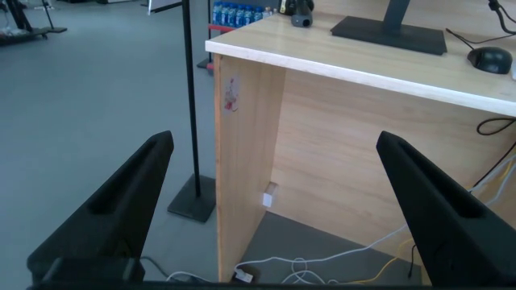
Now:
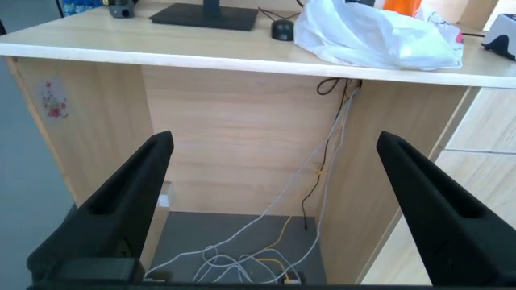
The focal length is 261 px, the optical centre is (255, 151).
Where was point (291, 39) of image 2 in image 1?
[504, 73]
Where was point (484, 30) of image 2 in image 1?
out of view
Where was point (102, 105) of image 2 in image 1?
[255, 104]
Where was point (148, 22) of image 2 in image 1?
[327, 34]
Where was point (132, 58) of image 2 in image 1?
[337, 71]
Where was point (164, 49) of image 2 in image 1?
[368, 66]
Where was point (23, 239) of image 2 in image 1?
hidden
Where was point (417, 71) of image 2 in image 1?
out of view
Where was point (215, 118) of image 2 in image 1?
[344, 134]
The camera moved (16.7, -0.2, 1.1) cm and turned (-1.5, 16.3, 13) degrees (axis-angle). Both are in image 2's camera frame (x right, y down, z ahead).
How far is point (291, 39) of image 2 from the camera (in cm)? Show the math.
Match in image 1: (504, 73)
Lens distortion: too large to triangulate
Depth ~ 50.5 cm
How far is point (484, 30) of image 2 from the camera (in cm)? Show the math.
Match in image 1: out of view, so can't triangulate
Depth ~ 70.8 cm
